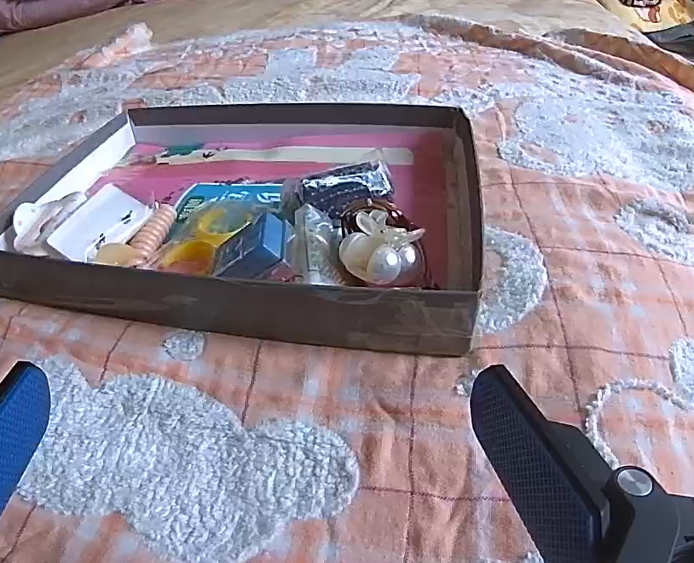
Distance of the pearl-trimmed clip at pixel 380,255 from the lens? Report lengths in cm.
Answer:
25.5 cm.
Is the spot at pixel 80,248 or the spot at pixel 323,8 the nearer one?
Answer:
The spot at pixel 80,248.
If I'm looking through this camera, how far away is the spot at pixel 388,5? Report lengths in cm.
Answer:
94.5 cm.
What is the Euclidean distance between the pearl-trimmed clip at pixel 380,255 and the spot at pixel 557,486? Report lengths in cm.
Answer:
18.4 cm.
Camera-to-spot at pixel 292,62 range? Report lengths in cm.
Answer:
63.3 cm.
